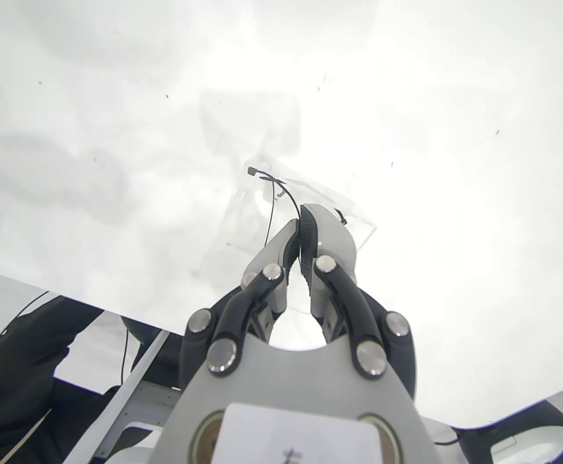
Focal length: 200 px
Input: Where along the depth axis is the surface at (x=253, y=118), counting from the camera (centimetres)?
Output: around 13.9 centimetres
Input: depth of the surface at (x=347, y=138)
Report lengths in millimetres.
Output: around 145 millimetres
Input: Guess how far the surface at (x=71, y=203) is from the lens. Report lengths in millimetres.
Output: around 162 millimetres
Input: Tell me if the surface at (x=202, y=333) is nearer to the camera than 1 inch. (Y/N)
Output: N
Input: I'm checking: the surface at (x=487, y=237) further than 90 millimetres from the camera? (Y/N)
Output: Y
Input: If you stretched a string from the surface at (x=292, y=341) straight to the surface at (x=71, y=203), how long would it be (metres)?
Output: around 0.256 metres
